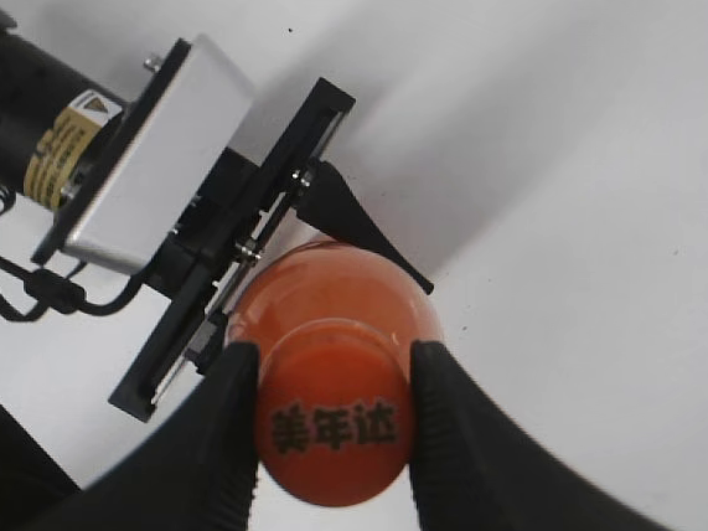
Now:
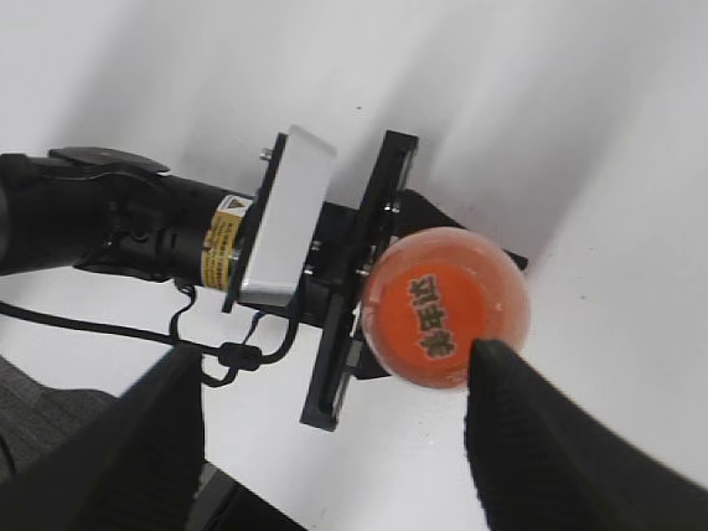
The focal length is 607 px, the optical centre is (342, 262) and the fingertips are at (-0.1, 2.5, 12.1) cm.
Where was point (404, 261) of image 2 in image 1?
[305, 285]
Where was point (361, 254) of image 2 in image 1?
[247, 223]
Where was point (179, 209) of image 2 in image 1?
[12, 88]
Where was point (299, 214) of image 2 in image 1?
[183, 166]
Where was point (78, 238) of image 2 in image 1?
out of view
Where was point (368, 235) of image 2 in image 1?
[264, 202]
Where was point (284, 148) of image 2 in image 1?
[183, 62]
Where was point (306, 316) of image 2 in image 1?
[155, 280]
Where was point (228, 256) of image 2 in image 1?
[68, 174]
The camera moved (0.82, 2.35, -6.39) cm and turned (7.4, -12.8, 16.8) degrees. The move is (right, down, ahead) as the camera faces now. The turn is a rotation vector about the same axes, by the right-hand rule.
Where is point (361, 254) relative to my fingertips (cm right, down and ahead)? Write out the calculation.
Same point in image 1: (247, 223)
Lens distortion: small
Without the rotation = (247, 223) rotated by (-7.4, 12.8, -16.8) degrees = (386, 310)
Parallax in y = 310 − 254 = 56 px
Pixels from centre = 310 − 262 = 48 px
Depth = (focal length × move down − pixels from centre × move ahead) ÷ parallax = (607 × 2.35 − 48 × (-6.39)) ÷ 56 = (1426.45 − (-306.72)) ÷ 56 = 1733.17 ÷ 56 = 30.9 cm
Right of the camera = (x − centre x) × depth ÷ focal length = (361 − 342) × 30.9 ÷ 607 = 1.0 cm
Down from the camera = (y − centre y) × depth ÷ focal length = (254 − 262) × 30.9 ÷ 607 = -0.4 cm
Offset = (right, down, depth) − fingertips = (1.0, -0.4, 30.9) − (-0.1, 2.5, 12.1) = (1.1, -2.9, 18.8) cm
Is that point where the fingertips would close? no
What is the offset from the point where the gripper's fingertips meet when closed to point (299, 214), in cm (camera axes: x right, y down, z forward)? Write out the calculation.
Same point in image 1: (183, 166)
Lens distortion: small
Without the rotation = (183, 166) rotated by (-7.4, 12.8, -16.8) degrees = (312, 275)
Parallax in y = 275 − 214 = 61 px
Pixels from centre = 275 − 262 = 13 px
Depth = (focal length × move down − pixels from centre × move ahead) ÷ parallax = (607 × 2.35 − 13 × (-6.39)) ÷ 61 = (1426.45 − (-83.07)) ÷ 61 = 1509.52 ÷ 61 = 24.7 cm
Right of the camera = (x − centre x) × depth ÷ focal length = (299 − 342) × 24.7 ÷ 607 = -1.7 cm
Down from the camera = (y − centre y) × depth ÷ focal length = (214 − 262) × 24.7 ÷ 607 = -2.0 cm
Offset = (right, down, depth) − fingertips = (-1.7, -2.0, 24.7) − (-0.1, 2.5, 12.1) = (-1.6, -4.5, 12.6) cm
Is that point where the fingertips would close? no
